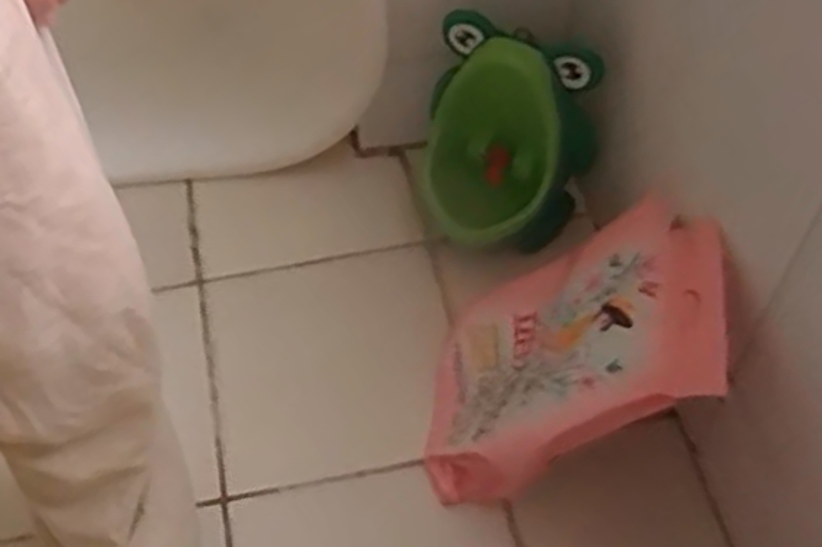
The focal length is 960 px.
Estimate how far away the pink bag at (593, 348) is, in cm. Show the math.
Endpoints: (430, 419), (725, 280)
Real size ~ 34.4 cm
Apparent size = sqrt((725 - 430)**2 + (419 - 280)**2) = 326 px
Depth = focal length * real size / apparent size = 960 * 34.4 / 326 = 101.3 cm
